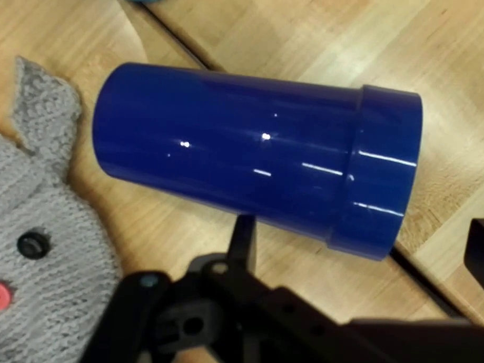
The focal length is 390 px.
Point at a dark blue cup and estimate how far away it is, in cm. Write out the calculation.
Position in the image: (251, 152)
Edges: (94, 111), (413, 180)
Size in pixels = sqrt((413 - 94)**2 + (180 - 111)**2) = 326 px
Physical size ~ 15.3 cm
Distance = focal length * physical size / size in pixels = 390 * 15.3 / 326 = 18.3 cm
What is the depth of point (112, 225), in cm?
25.3
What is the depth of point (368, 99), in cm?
16.9
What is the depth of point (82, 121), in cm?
25.0
